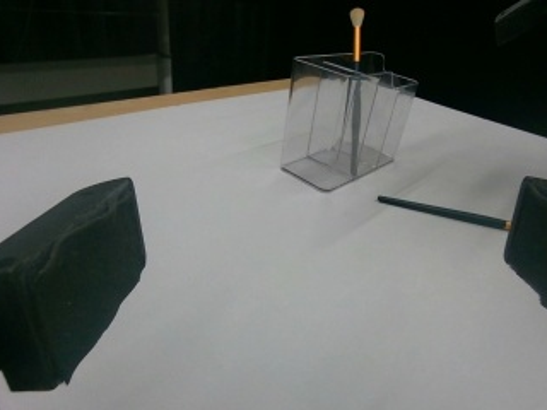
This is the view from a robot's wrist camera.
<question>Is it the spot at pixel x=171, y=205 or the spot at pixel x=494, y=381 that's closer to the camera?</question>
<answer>spot at pixel x=494, y=381</answer>
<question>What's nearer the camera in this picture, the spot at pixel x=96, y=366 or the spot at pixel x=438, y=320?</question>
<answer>spot at pixel x=96, y=366</answer>
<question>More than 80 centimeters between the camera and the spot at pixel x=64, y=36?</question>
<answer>yes</answer>
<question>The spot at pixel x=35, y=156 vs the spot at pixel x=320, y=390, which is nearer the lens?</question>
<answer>spot at pixel x=320, y=390</answer>
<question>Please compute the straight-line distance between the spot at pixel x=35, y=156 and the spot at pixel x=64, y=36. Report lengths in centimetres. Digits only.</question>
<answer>173.3</answer>
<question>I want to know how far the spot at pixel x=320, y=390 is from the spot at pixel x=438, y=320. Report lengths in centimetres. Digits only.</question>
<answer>8.9</answer>
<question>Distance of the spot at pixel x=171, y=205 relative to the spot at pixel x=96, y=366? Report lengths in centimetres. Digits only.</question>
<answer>13.5</answer>
